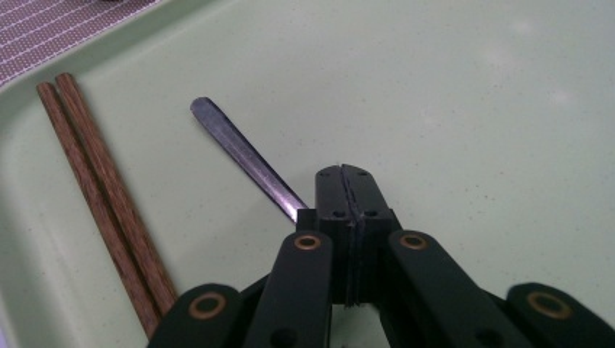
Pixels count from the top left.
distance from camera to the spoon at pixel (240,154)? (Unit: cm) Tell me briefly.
It's 12 centimeters away.
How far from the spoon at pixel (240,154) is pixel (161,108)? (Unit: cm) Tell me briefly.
Approximately 5 centimeters.
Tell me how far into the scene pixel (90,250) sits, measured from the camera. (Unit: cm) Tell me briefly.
About 11 centimeters.
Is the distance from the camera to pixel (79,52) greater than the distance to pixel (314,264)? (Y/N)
Y
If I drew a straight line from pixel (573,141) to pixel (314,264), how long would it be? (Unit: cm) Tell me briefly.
Around 12 centimeters, point to point.
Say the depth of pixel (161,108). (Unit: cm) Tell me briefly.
I'd estimate 14 centimeters.
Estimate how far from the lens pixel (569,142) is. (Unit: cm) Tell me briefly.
12 centimeters, roughly.
